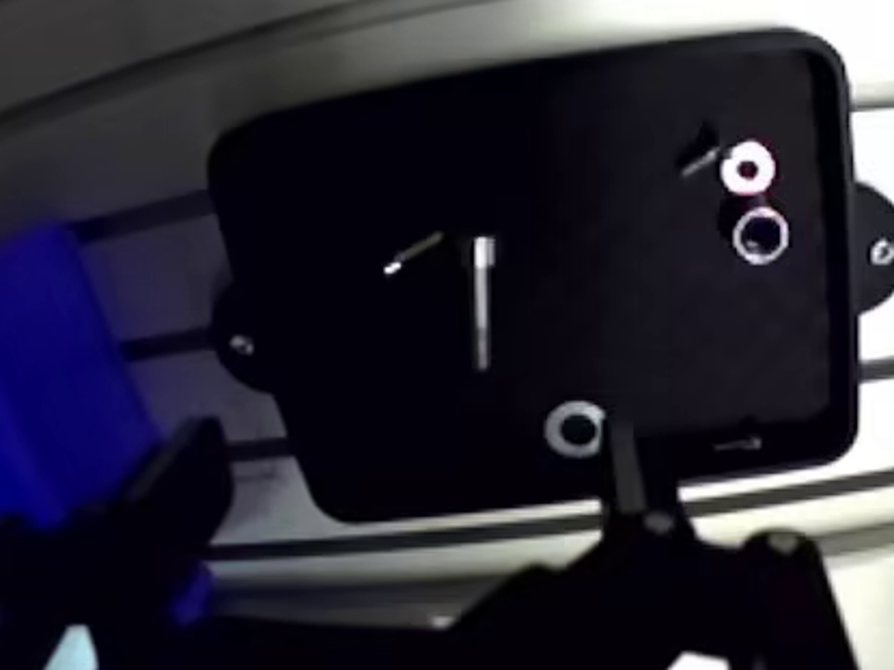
(1) Which way should the bolt at <884, 250> be pushed to move it toward the nearest side edge of the photo, left or right?
(1) left
(2) right
Solution: 2
(2) Suppose a sheet of paper hides the photo's left half. Would most of the bolt at <884, 250> be hidden?
(1) yes
(2) no
Solution: 2
